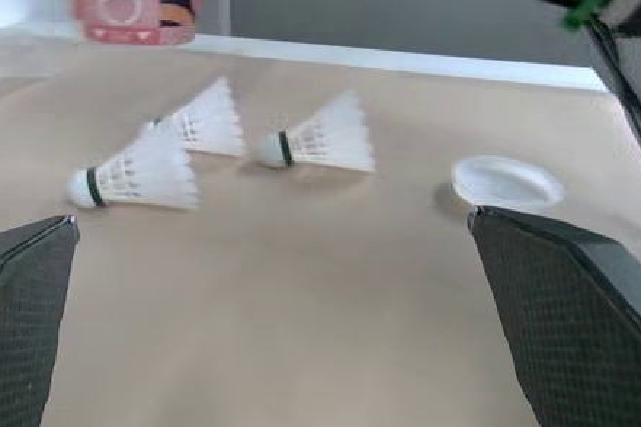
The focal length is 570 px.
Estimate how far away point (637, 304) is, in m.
0.06
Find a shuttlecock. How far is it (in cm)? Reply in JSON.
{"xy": [148, 175], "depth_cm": 37.3}
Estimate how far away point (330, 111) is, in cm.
43.7
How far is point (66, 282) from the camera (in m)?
0.10
